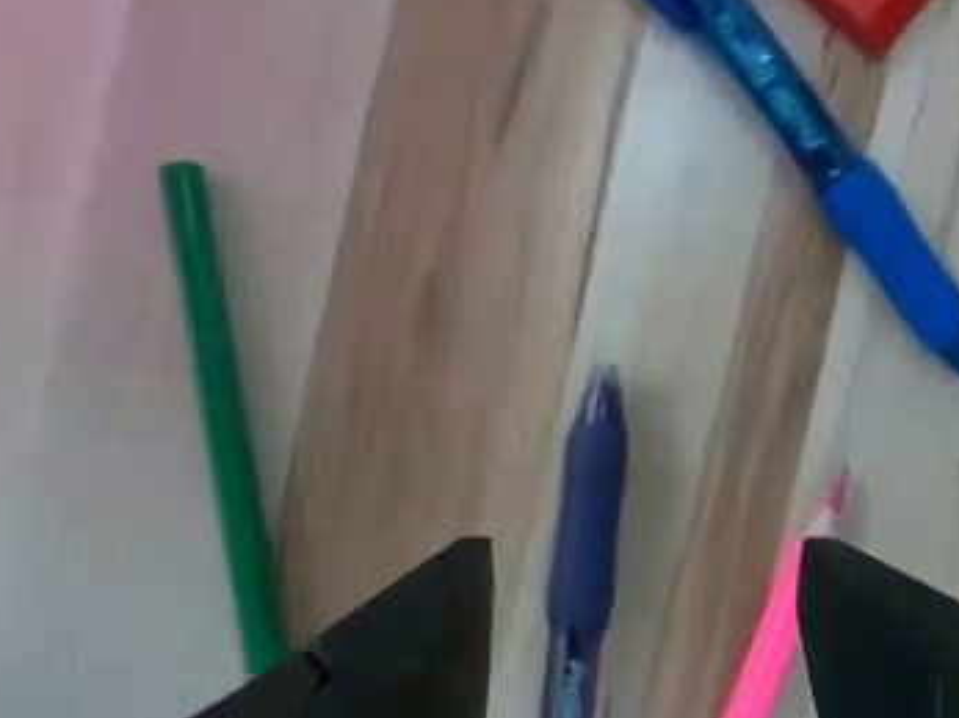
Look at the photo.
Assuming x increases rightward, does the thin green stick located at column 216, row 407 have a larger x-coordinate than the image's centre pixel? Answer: no
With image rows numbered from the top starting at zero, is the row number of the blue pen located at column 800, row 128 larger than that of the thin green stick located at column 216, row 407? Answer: no
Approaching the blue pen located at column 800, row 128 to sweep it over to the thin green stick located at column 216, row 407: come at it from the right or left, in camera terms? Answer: right
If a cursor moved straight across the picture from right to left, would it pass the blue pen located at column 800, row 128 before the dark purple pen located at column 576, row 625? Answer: yes
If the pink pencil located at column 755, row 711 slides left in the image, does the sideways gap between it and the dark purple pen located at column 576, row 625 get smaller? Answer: yes
